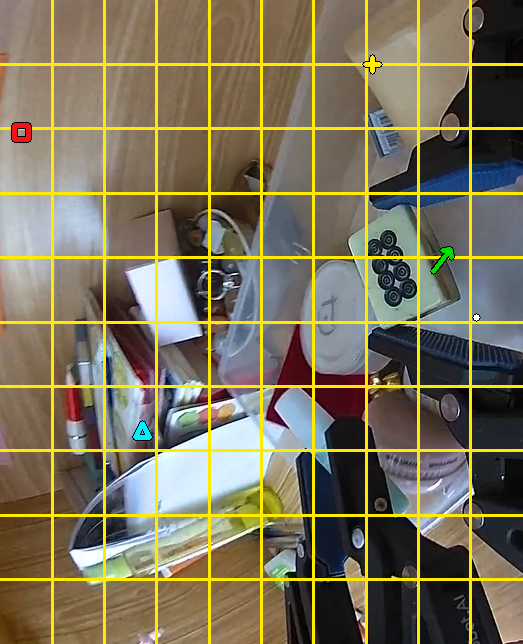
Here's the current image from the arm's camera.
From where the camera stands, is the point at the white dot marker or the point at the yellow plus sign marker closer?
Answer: The point at the yellow plus sign marker.
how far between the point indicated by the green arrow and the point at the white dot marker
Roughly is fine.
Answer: 3 cm.
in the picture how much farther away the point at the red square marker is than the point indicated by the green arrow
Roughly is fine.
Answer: 5 cm.
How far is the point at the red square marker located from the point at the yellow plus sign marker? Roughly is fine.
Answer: 21 cm.
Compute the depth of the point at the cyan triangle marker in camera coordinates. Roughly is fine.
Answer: 24 cm.
